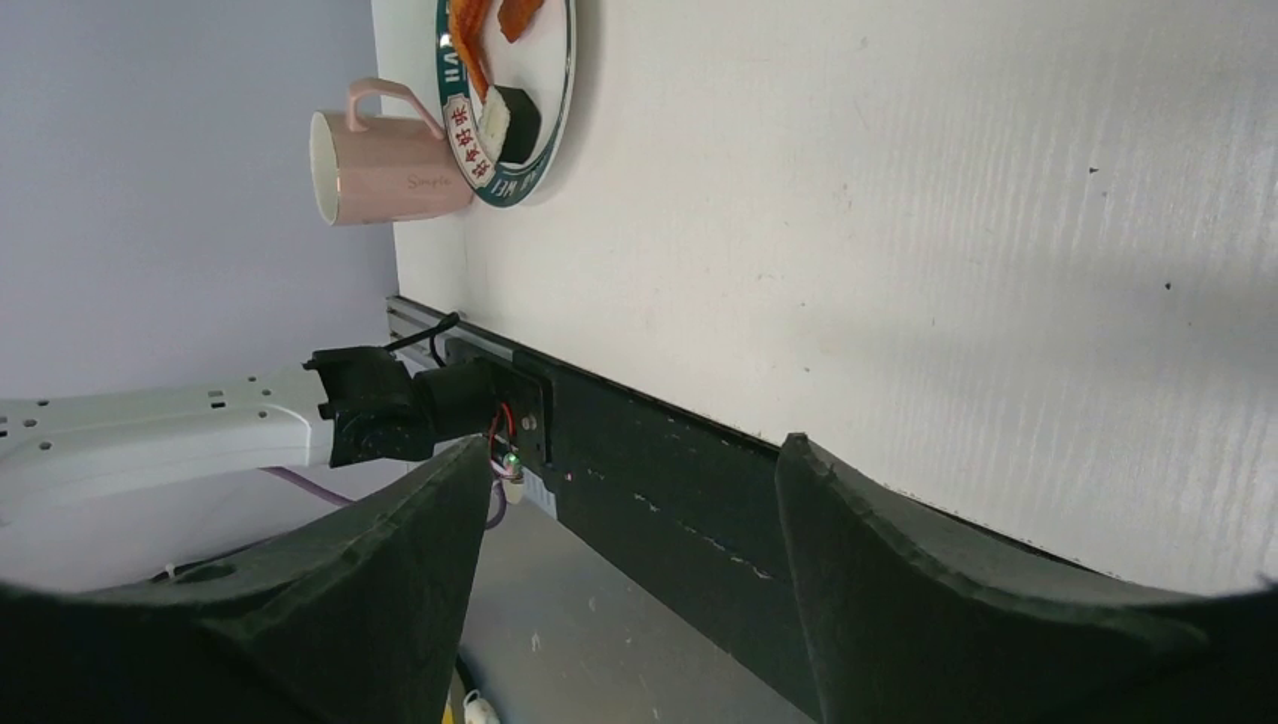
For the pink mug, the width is 0.103 metres.
